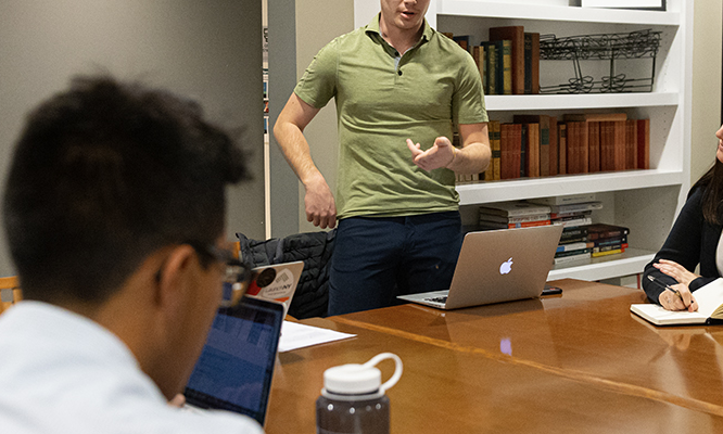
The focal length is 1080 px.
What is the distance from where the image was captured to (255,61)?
18.2ft

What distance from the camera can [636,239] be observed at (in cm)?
541

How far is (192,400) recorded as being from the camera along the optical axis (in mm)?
1830

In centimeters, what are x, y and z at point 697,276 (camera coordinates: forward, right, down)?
(282, 88, 16)

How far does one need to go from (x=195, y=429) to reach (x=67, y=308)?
24 cm

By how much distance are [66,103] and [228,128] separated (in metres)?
0.17

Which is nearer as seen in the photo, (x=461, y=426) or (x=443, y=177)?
(x=461, y=426)

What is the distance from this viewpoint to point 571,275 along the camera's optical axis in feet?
15.8

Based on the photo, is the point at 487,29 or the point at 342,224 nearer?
the point at 342,224

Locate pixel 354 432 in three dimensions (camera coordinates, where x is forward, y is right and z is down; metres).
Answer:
(1.31, -0.01, 0.26)

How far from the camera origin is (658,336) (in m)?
2.46

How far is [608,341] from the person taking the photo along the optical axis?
7.93ft

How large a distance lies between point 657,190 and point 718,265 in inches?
97.3

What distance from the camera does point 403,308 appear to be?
113 inches

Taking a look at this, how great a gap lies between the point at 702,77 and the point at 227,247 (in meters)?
4.53

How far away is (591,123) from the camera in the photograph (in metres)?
5.00

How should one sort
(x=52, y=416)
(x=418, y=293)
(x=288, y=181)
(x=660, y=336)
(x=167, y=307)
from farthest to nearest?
1. (x=288, y=181)
2. (x=418, y=293)
3. (x=660, y=336)
4. (x=167, y=307)
5. (x=52, y=416)

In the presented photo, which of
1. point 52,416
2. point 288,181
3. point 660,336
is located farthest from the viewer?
point 288,181

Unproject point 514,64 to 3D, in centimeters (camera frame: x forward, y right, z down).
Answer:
(467, 66, -66)

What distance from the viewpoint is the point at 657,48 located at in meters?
5.13

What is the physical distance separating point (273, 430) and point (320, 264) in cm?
183

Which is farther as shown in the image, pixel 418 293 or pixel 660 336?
pixel 418 293

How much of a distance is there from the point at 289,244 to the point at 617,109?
2.33m
